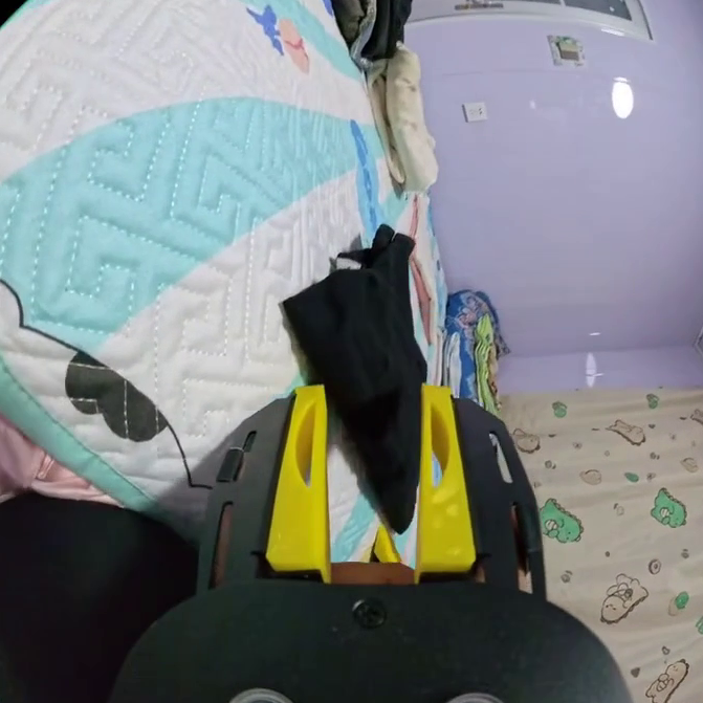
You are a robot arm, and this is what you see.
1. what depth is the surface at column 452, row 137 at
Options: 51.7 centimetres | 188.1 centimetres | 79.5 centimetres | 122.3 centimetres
188.1 centimetres
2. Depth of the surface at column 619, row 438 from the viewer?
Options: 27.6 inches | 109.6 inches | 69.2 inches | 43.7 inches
69.2 inches
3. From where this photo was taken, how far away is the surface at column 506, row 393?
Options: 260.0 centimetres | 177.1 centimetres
260.0 centimetres
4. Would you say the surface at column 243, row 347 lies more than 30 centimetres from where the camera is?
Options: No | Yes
No
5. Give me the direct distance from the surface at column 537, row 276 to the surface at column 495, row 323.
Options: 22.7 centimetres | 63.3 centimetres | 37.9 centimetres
63.3 centimetres
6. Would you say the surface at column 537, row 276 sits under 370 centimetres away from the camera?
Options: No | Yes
Yes
